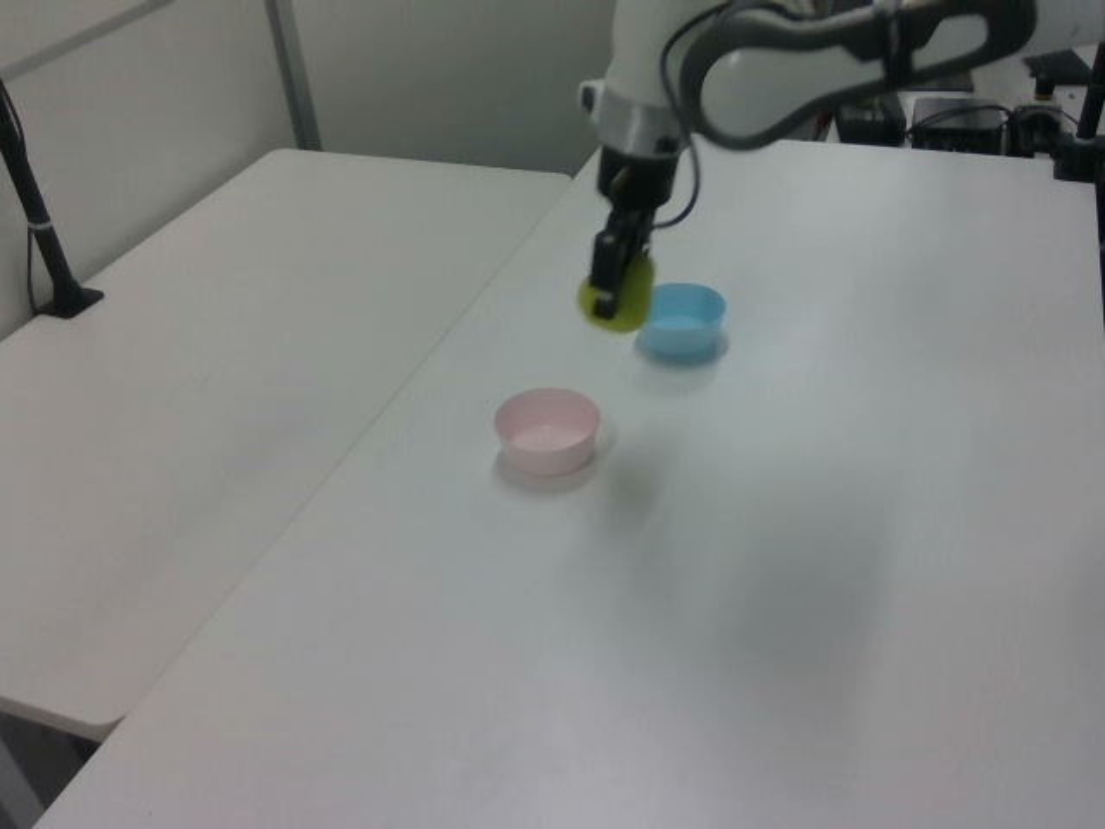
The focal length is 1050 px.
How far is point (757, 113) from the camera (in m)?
0.807
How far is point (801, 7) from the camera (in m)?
0.876
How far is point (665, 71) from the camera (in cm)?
90.0
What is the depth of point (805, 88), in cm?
79.8
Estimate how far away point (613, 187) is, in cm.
97.8
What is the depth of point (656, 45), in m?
0.884
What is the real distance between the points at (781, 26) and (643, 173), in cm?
19.7
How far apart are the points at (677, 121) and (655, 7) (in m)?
0.102
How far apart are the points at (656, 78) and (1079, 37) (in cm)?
32.7
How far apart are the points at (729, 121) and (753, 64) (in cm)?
4.6
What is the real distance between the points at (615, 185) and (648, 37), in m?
0.142
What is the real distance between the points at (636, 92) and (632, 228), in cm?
13.9
